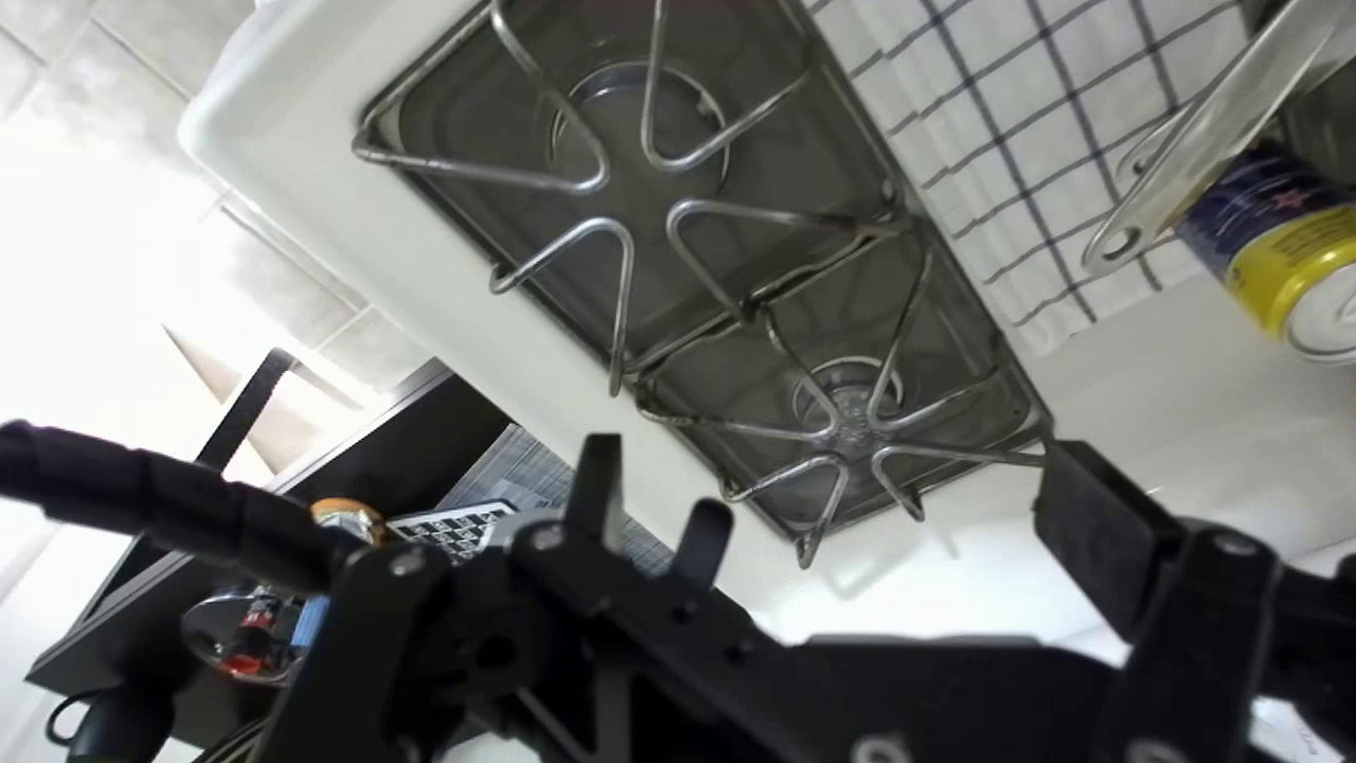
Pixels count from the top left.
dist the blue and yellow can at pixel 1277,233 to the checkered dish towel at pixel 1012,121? Around 13.2 centimetres.
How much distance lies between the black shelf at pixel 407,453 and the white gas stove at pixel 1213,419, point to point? They're about 69.1 centimetres apart.
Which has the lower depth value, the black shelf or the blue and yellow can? The blue and yellow can, I think.
